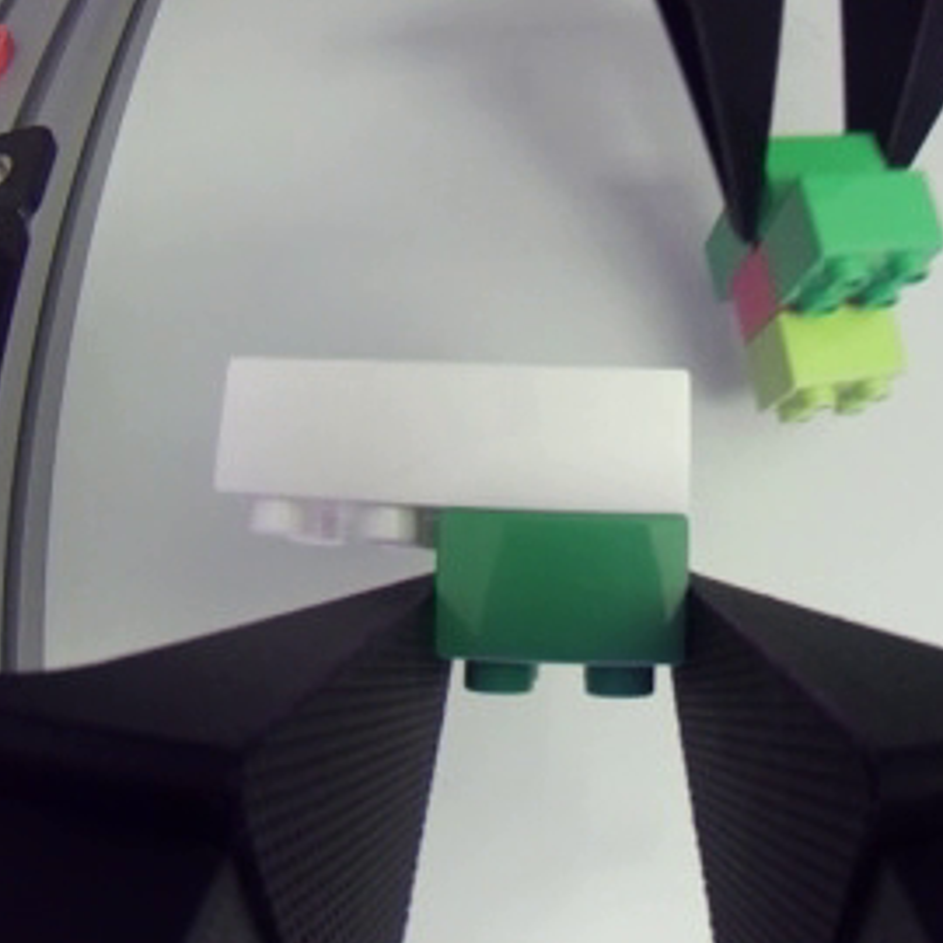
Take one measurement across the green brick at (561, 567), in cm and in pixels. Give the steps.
Actual size ≈ 1.9 cm
Opposite edges: (558, 660), (563, 514)
Apparent size = √((563 - 558)² + (660 - 514)²) = 146 px
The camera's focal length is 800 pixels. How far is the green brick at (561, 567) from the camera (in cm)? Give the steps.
Depth = focal length · actual size / apparent size = 800 · 1.9 / 146 = 10.4 cm
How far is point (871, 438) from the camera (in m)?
0.244
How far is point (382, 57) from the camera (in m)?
0.303
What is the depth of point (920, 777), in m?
0.040
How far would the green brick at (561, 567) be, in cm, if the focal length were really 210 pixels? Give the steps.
Depth = focal length · actual size / apparent size = 210 · 1.9 / 146 = 2.7 cm
